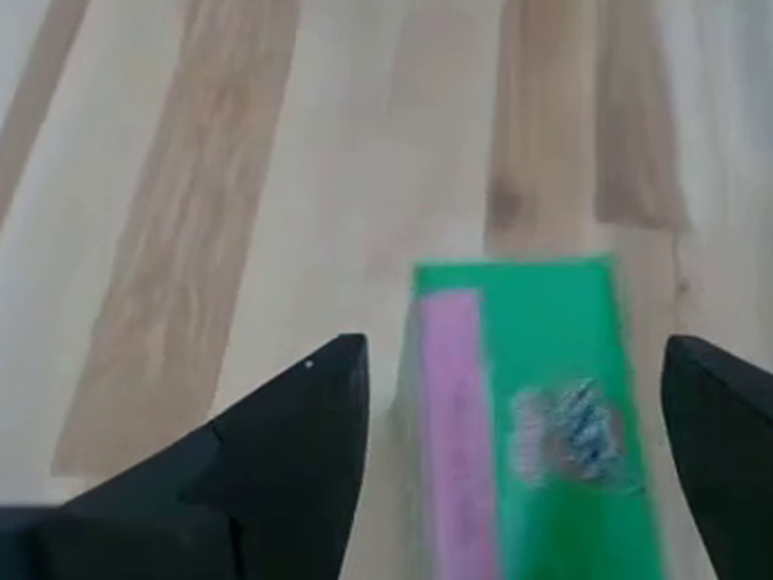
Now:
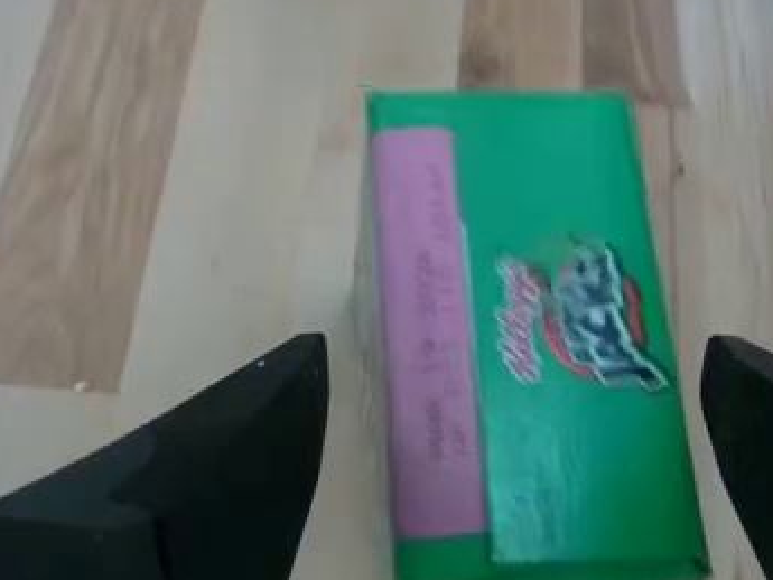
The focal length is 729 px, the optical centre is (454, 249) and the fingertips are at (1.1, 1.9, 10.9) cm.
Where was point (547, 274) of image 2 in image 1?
[553, 400]
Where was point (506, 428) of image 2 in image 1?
[517, 522]
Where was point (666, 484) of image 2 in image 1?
[641, 566]
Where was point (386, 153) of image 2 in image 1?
[428, 310]
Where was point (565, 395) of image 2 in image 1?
[562, 495]
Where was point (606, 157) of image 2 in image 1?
[597, 314]
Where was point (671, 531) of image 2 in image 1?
out of view
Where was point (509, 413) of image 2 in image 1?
[519, 510]
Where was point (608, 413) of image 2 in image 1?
[595, 508]
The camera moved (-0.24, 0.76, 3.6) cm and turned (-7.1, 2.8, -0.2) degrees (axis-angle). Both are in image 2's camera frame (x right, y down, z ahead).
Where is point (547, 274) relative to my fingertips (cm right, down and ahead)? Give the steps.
Same point in image 1: (553, 400)
Lens distortion: small
Without the rotation = (553, 400) rotated by (7.1, -2.8, 0.2) degrees = (515, 307)
Shift in y = 307 − 274 = 33 px
Pixels from centre = 307 − 249 = 58 px
Depth = (focal length × move down − pixels from centre × move ahead) ÷ shift = (729 × 0.76 − 58 × 3.6) ÷ 33 = (554.04 − 208.8) ÷ 33 = 345.24 ÷ 33 = 10.5 cm
Right of the camera = (x − centre x) × depth ÷ focal length = (547 − 454) × 10.5 ÷ 729 = 1.3 cm
Down from the camera = (y − centre y) × depth ÷ focal length = (274 − 249) × 10.5 ÷ 729 = 0.4 cm
Offset = (right, down, depth) − fingertips = (1.3, 0.4, 10.5) − (1.1, 1.9, 10.9) = (0.2, -1.5, -0.4) cm
Between the fingers? maybe
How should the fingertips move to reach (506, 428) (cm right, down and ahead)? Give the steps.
Same point in image 1: (517, 522)
Lens distortion: small
Without the rotation = (517, 522) rotated by (7.1, -2.8, 0.2) degrees = (479, 423)
Shift in x = 479 − 506 = -27 px
Pixels from centre = 479 − 454 = 25 px
Depth = (focal length × move right − pixels from centre × move ahead) ÷ shift = (729 × (-0.24) − 25 × 3.6) ÷ (-27) = (-174.96 − 90) ÷ (-27) = -264.96 ÷ (-27) = 9.8 cm
Right of the camera = (x − centre x) × depth ÷ focal length = (506 − 454) × 9.8 ÷ 729 = 0.7 cm
Down from the camera = (y − centre y) × depth ÷ focal length = (428 − 249) × 9.8 ÷ 729 = 2.4 cm
Offset = (right, down, depth) − fingertips = (0.7, 2.4, 9.8) − (1.1, 1.9, 10.9) = (-0.4, 0.5, -1.1) cm
Between the fingers? yes
